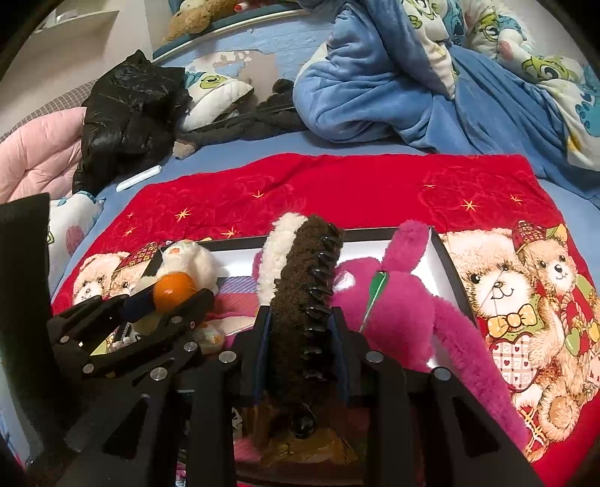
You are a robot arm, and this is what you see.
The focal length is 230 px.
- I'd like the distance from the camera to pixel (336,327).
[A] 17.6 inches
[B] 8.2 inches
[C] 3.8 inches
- [C]
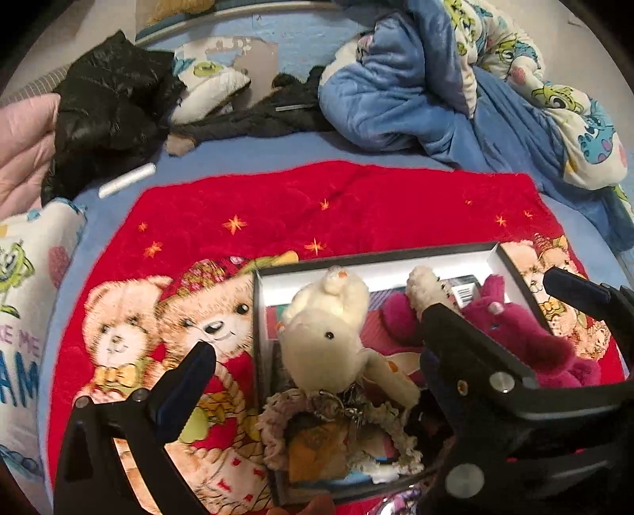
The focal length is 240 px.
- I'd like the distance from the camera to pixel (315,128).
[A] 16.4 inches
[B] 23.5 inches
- [B]
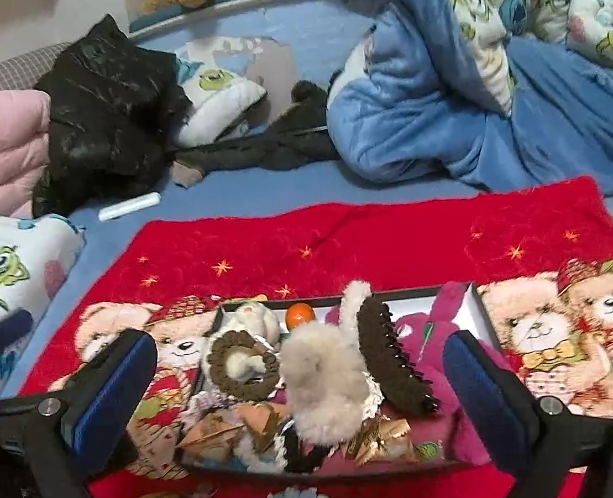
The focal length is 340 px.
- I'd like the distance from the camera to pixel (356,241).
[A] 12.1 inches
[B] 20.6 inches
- [B]
